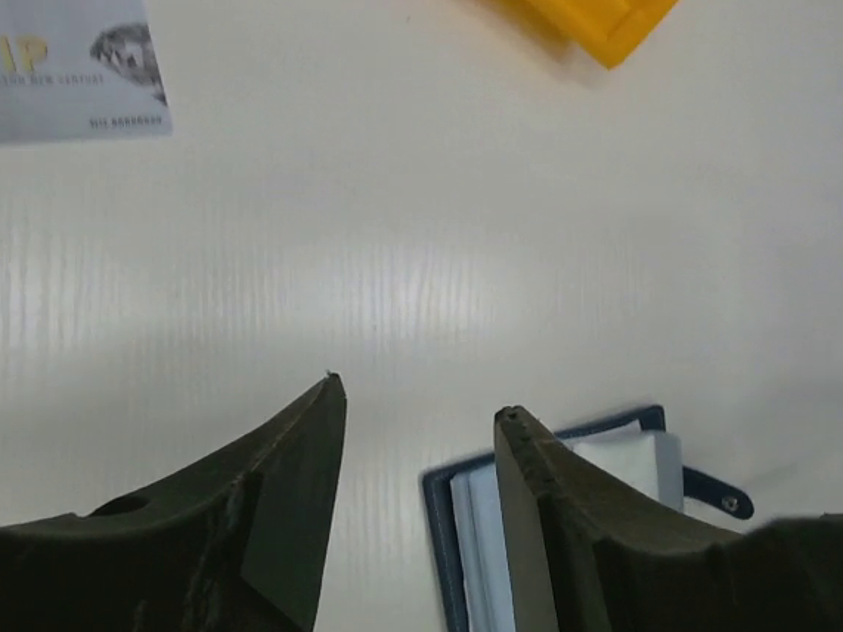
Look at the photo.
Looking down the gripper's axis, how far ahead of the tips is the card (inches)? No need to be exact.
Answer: 5 inches
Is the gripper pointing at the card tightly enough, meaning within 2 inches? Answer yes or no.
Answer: No
